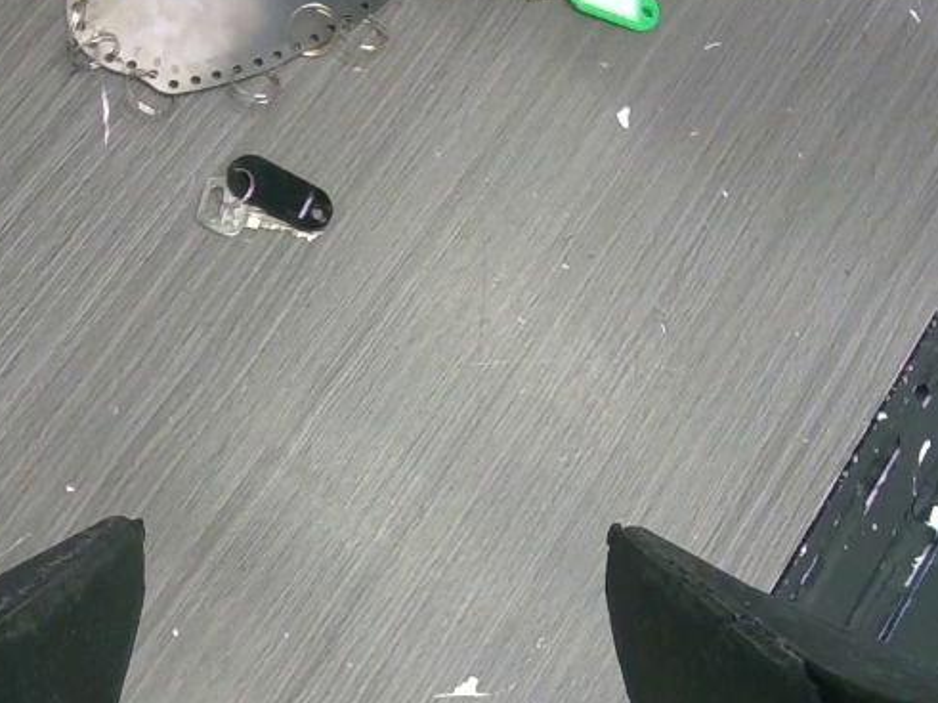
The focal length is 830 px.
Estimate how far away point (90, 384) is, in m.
0.343
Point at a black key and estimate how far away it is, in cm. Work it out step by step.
Location: (264, 184)
Endpoints: (230, 168), (330, 221)
Size in the image = √((330 - 230)² + (221 - 168)²) = 113 px
Real size ≈ 4.9 cm
Distance = focal length · real size / size in the image = 830 · 4.9 / 113 = 36.0 cm
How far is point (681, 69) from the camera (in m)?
0.408
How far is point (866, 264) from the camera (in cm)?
41.8
